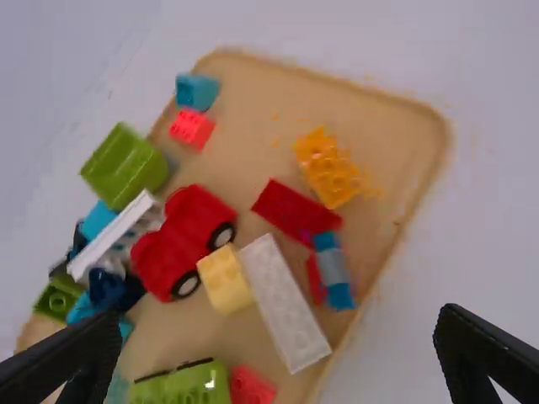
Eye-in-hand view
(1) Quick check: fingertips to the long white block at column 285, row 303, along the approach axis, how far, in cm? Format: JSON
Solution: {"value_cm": 10.9}
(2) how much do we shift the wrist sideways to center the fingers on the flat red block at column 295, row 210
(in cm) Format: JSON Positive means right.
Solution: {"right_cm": 1.3}
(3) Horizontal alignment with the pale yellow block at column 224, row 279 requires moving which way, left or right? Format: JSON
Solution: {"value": "left"}
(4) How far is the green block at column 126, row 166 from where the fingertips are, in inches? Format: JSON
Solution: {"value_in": 10.2}
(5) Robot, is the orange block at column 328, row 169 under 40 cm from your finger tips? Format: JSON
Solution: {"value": true}
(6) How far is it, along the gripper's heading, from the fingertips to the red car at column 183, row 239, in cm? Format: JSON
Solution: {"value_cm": 16.4}
